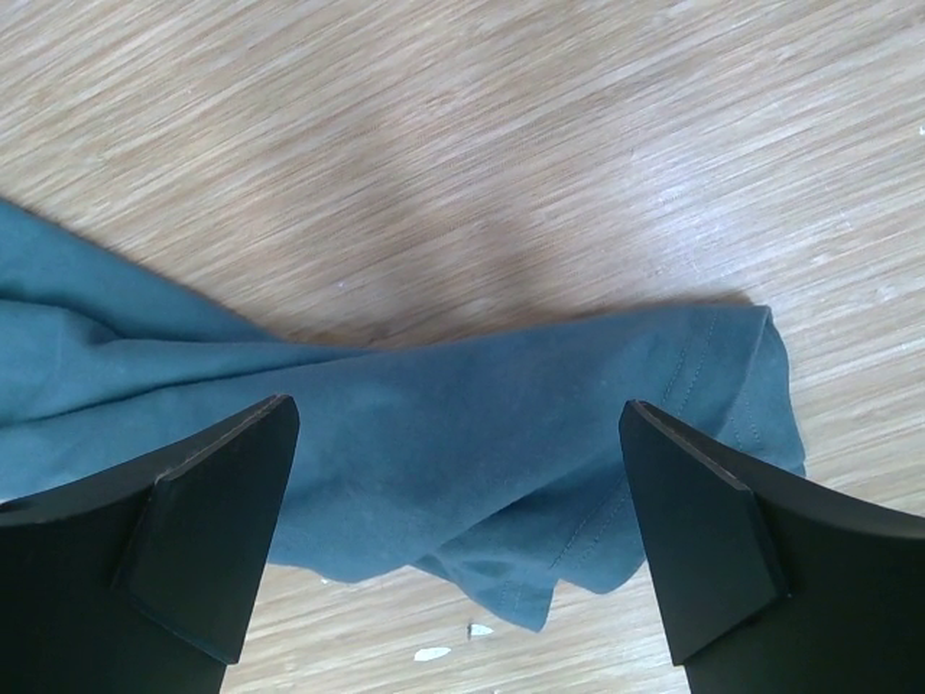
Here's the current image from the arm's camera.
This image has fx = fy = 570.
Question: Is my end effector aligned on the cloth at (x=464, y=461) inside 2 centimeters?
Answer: no

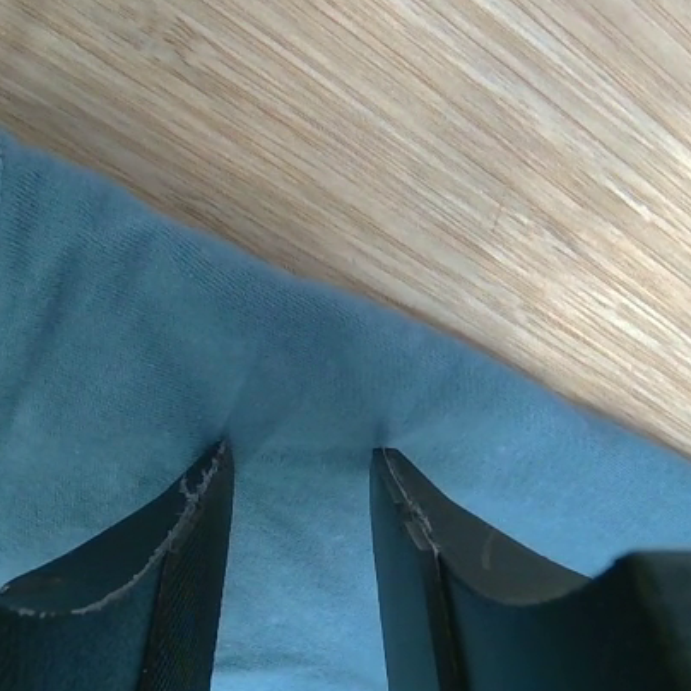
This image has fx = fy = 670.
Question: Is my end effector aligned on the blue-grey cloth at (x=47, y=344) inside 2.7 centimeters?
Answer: no

